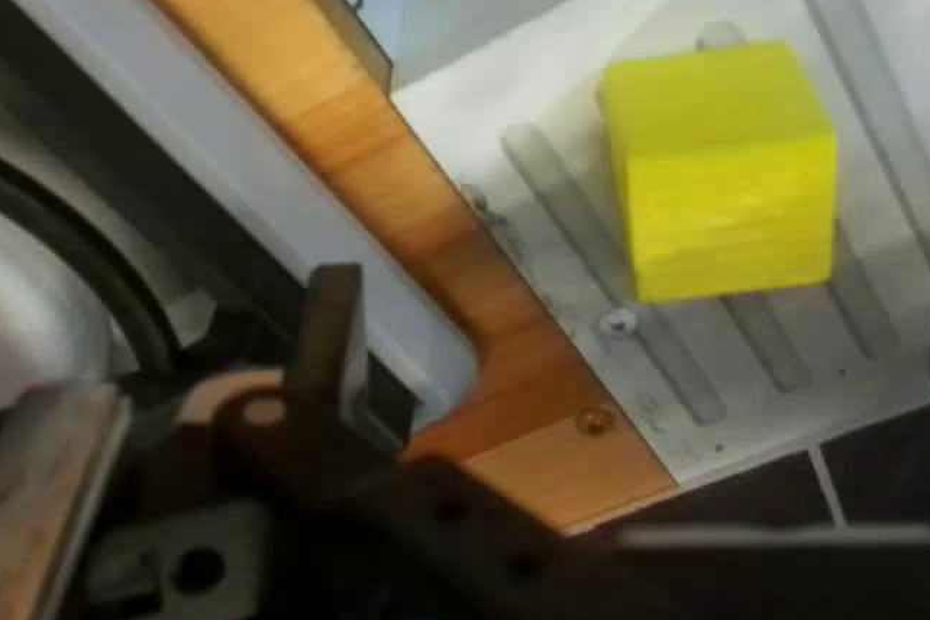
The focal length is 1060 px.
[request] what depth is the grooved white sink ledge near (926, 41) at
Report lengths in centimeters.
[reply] I'd say 17.0 centimeters.
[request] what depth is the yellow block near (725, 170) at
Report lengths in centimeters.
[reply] I'd say 14.9 centimeters.
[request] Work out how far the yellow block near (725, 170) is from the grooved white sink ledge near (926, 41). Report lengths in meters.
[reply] Around 0.047 meters, point to point.
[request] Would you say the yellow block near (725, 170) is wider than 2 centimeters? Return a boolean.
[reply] True
